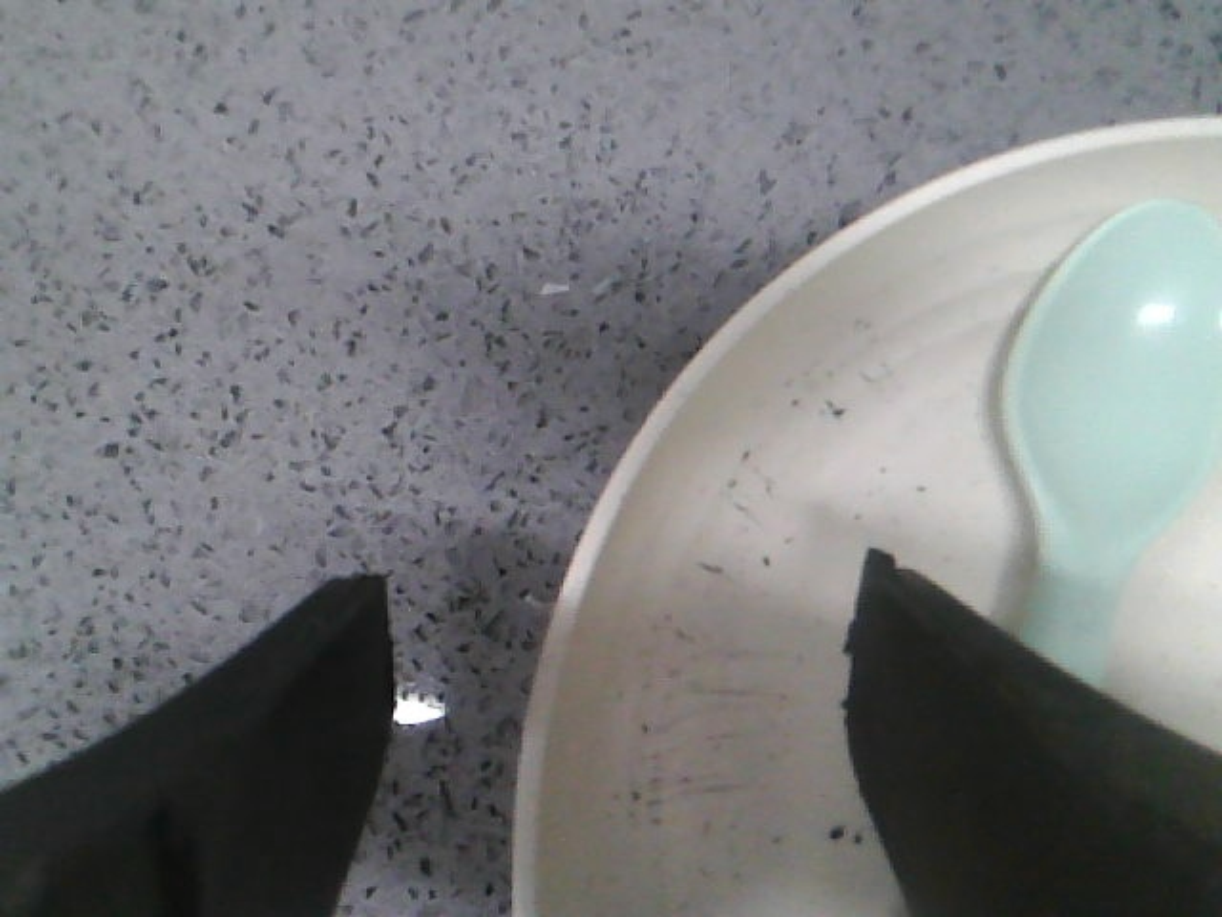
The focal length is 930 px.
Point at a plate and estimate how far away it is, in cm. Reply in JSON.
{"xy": [829, 428], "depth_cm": 15.1}
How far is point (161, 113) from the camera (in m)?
0.174
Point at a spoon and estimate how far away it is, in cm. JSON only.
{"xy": [1114, 371], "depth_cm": 14.6}
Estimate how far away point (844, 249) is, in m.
0.134
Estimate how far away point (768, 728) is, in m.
0.147
